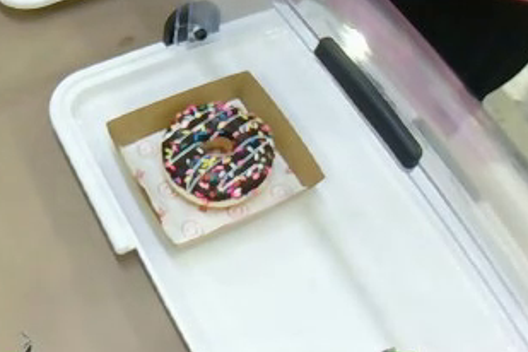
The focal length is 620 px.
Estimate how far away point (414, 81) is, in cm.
35.5
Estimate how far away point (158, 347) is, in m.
0.46
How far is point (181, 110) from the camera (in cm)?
54.0
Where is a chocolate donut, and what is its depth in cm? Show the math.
Pixel: (217, 147)
Edge pixels: (161, 154), (274, 154)
Size in the image = 274 - 161 = 113 px
True size: about 9.2 cm
Distance from the camera = focal length * true size / size in the image = 620 * 9.2 / 113 = 50.5 cm
